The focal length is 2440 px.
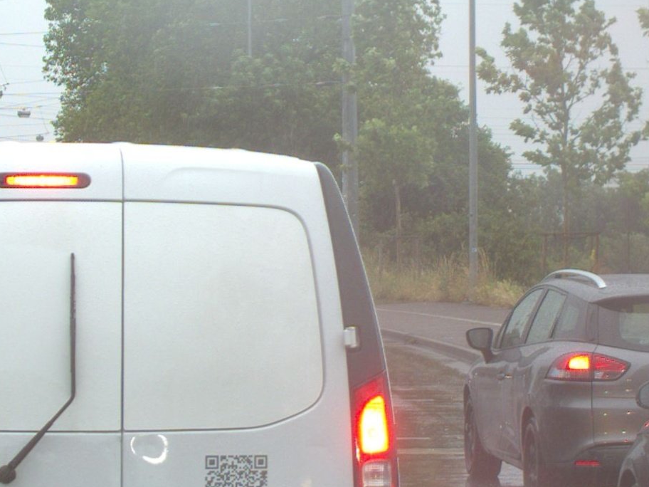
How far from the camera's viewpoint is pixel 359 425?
5849 mm

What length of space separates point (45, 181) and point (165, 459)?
28.3 inches

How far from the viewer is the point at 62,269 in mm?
5775

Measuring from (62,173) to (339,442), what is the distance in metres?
0.92

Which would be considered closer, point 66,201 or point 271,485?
point 271,485

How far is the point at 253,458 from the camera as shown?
5.81 m

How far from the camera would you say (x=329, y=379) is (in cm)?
581

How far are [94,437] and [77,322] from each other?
27cm

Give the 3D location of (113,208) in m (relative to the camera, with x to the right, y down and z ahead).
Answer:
(-0.50, -0.08, 5.81)

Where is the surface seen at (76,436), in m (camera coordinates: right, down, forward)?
(-0.58, 0.45, 5.73)

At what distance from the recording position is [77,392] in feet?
18.9

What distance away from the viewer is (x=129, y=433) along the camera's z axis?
5753 millimetres

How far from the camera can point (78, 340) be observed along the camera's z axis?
574 centimetres

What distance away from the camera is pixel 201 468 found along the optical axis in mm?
5777

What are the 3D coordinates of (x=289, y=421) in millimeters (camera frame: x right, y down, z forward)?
(-83, 422, 5796)

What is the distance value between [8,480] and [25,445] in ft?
0.30

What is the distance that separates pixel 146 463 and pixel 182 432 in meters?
0.11

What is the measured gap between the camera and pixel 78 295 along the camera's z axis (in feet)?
18.9

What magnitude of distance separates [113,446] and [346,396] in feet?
1.88
